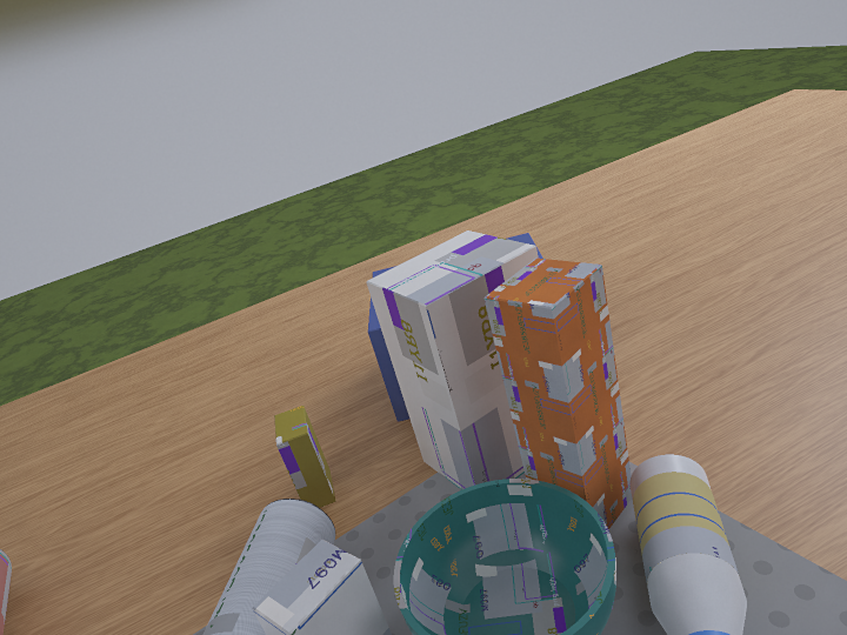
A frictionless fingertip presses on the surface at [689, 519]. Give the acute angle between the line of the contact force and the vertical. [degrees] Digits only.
11
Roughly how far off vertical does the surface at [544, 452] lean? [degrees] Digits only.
0
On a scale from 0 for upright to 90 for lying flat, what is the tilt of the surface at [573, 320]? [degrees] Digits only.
0
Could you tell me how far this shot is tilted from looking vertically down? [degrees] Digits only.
64
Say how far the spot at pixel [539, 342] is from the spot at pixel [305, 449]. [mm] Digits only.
215
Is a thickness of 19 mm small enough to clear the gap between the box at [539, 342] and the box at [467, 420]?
Yes
